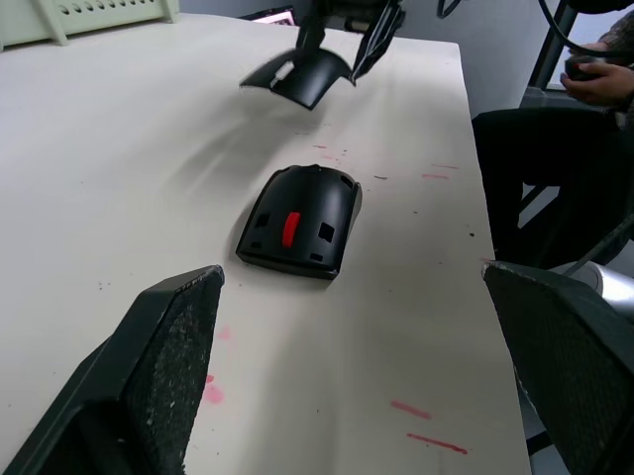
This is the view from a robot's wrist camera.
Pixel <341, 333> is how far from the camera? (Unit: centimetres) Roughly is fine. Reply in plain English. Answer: Pixel <341, 333> appears at a camera distance of 18 centimetres.
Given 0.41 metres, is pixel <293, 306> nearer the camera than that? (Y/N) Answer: Y
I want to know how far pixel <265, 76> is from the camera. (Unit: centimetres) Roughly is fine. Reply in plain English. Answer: Pixel <265, 76> lies at roughly 32 centimetres from the camera.
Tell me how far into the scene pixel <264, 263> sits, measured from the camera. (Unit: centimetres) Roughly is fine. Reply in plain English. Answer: The estimated depth of pixel <264, 263> from the camera is 21 centimetres.
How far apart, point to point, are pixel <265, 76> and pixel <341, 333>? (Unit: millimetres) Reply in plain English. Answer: The 3D distance between pixel <265, 76> and pixel <341, 333> comes to 230 millimetres.
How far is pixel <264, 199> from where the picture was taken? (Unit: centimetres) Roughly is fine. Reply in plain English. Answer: Measured from the camera, pixel <264, 199> is 23 centimetres away.
